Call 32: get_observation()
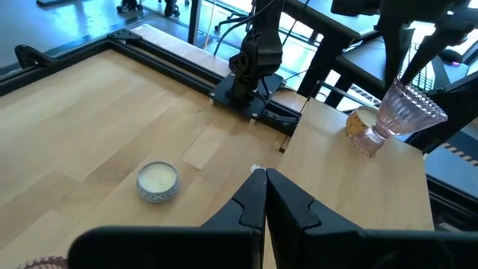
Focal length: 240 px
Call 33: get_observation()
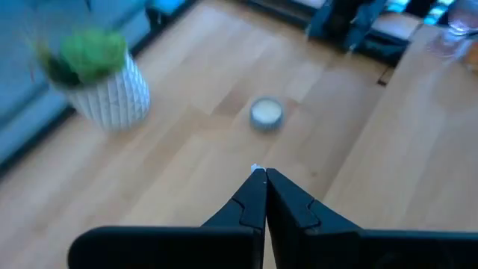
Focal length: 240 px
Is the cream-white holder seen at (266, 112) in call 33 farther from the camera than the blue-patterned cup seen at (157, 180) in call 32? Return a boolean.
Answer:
true
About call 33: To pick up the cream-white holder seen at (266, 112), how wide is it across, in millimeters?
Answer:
64 mm
